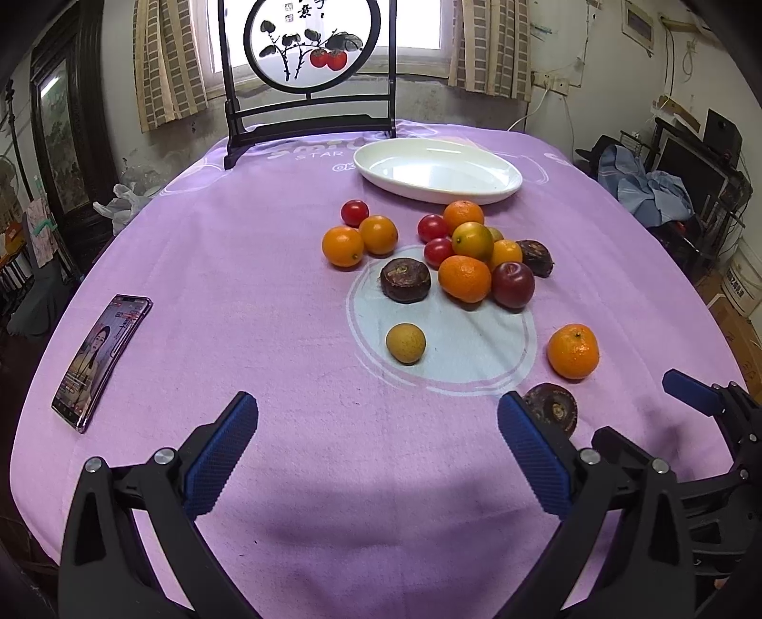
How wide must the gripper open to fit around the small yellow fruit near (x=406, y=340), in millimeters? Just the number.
27

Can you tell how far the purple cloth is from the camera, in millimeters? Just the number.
143

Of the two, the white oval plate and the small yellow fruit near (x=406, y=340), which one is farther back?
white oval plate

